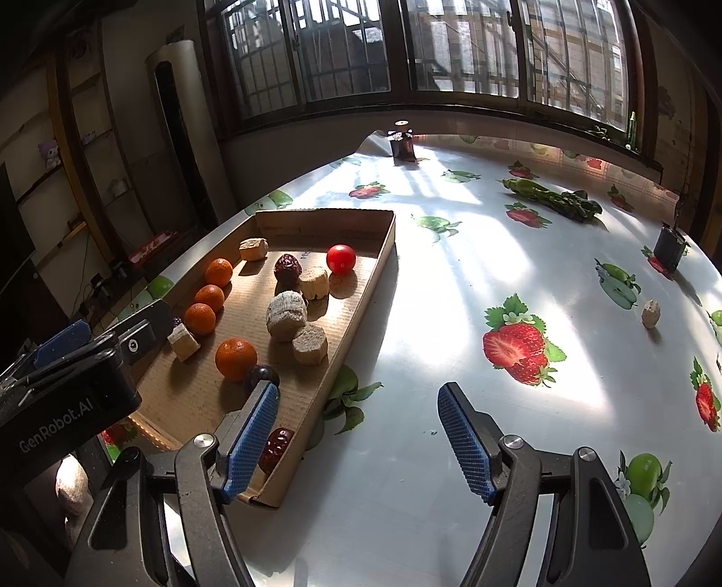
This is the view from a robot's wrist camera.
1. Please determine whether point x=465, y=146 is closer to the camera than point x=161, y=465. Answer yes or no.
No
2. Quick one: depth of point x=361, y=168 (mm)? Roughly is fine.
576 millimeters
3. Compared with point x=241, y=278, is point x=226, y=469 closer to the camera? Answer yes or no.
Yes
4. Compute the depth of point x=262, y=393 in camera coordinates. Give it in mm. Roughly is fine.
103 millimeters
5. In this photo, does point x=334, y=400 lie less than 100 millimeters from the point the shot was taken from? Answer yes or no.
No
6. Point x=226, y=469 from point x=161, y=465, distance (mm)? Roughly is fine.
25 millimeters
